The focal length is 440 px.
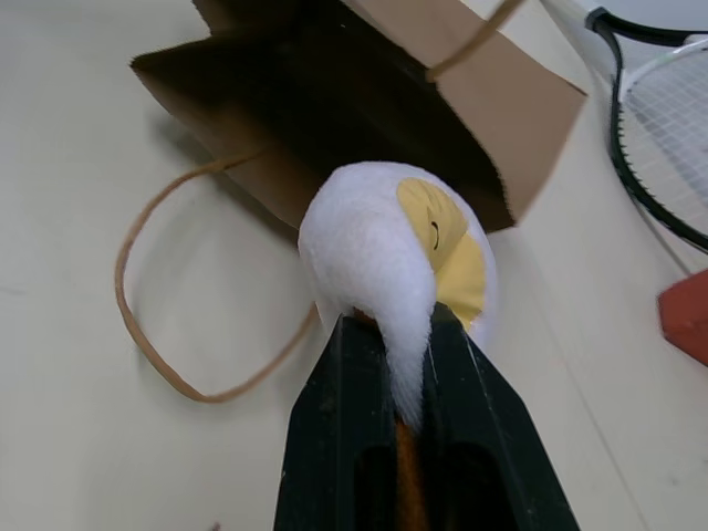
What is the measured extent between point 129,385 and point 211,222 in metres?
0.088

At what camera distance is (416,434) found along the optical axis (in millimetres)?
65

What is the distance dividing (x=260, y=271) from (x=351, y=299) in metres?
0.152

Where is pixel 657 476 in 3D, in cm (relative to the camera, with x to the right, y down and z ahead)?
(18.8, 12.8, 26.1)

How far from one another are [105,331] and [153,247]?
44 millimetres

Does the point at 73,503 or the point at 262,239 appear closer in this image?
the point at 73,503

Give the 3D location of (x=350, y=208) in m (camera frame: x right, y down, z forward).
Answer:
(0.000, -0.011, 0.083)

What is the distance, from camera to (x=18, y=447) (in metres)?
0.145

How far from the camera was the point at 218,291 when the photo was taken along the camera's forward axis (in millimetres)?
205

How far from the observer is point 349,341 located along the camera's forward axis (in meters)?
0.069

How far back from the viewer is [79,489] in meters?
0.145

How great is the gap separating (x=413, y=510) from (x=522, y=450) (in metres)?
0.018

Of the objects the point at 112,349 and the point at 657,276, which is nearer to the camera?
the point at 112,349

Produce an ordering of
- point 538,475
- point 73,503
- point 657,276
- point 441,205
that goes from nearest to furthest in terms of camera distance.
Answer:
point 538,475 < point 441,205 < point 73,503 < point 657,276

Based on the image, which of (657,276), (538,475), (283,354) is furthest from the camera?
(657,276)

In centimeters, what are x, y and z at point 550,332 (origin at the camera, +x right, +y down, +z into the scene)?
(13.4, 4.4, 28.8)

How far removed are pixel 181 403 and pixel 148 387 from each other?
0.014 m

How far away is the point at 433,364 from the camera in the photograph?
0.065 meters

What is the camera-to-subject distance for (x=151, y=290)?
0.621 feet

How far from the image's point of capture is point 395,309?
0.227ft

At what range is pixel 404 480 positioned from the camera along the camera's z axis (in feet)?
0.205

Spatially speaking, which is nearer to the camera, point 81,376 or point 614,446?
point 81,376
